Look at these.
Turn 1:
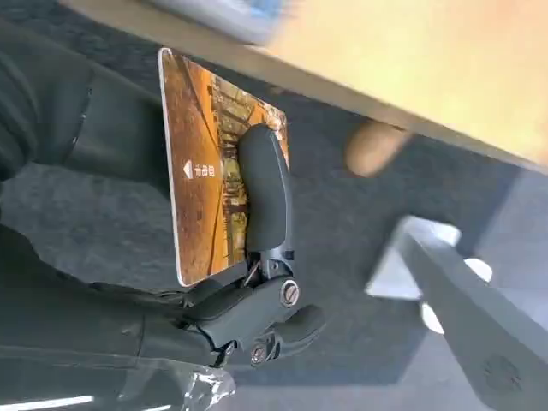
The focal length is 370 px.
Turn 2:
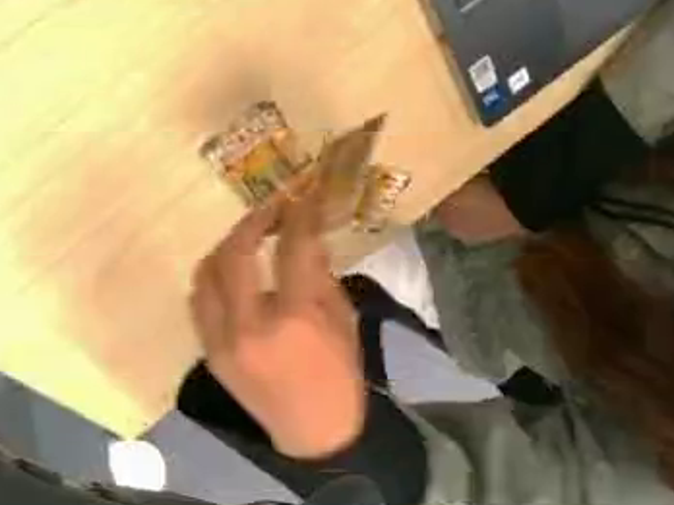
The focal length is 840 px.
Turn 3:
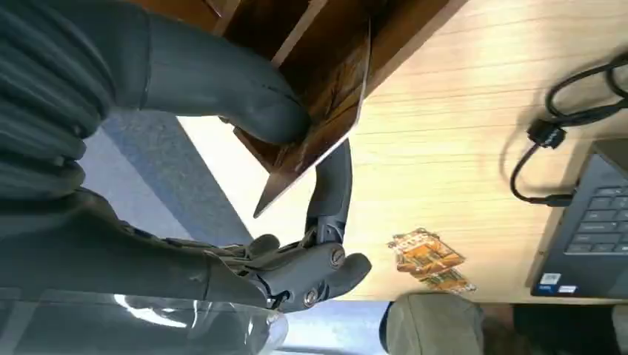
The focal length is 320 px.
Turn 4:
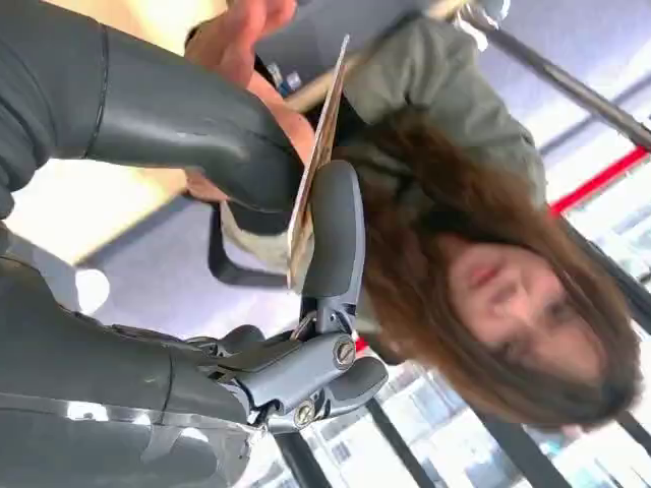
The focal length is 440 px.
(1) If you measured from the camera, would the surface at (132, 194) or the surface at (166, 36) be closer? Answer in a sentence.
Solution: In the depth comparison of the surface at (132, 194) and the surface at (166, 36), the closer one is the surface at (166, 36).
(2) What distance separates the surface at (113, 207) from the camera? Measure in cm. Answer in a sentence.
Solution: The distance between the lens and the surface at (113, 207) is 55.2 cm.
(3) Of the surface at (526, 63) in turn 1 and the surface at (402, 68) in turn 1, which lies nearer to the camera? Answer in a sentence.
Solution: When the surface at (526, 63) in turn 1 and the surface at (402, 68) in turn 1 are compared by distance to the camera, the closer is the surface at (402, 68) in turn 1.
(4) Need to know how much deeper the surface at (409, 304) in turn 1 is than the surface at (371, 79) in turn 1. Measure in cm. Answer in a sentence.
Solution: The depth offset of the surface at (409, 304) in turn 1 relative to the surface at (371, 79) in turn 1 is 133.1 cm.
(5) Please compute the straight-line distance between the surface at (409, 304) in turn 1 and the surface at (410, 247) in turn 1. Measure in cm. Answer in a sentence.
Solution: The surface at (409, 304) in turn 1 and the surface at (410, 247) in turn 1 are 37.5 cm apart.
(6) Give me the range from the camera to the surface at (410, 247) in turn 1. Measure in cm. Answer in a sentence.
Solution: The picture puts the surface at (410, 247) in turn 1 at a depth of 130.6 cm.
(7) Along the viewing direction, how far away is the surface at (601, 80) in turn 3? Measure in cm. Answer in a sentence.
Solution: The surface at (601, 80) in turn 3 has a depth from the camera of 23.0 cm.
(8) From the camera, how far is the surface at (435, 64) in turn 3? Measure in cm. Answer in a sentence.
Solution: The surface at (435, 64) in turn 3 is at a depth of 23.8 cm.
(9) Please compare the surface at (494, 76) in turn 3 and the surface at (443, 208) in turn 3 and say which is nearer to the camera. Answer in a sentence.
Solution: From the camera's viewpoint, the closer of the surface at (494, 76) in turn 3 and the surface at (443, 208) in turn 3 is the surface at (494, 76) in turn 3.
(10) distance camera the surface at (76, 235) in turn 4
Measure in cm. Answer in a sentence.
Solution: The camera depth at the surface at (76, 235) in turn 4 is 54.3 cm.
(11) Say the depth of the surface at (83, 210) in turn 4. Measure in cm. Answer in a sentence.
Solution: The surface at (83, 210) in turn 4 sits 52.2 cm from the camera.
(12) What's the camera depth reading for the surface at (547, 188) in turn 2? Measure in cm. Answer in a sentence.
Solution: The surface at (547, 188) in turn 2 sits 69.1 cm from the camera.
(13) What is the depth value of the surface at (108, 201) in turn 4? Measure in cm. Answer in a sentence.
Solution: Relative to the camera, the surface at (108, 201) in turn 4 sits at a depth of 53.8 cm.
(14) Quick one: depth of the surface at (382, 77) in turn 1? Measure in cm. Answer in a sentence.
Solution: The camera depth at the surface at (382, 77) in turn 1 is 22.6 cm.
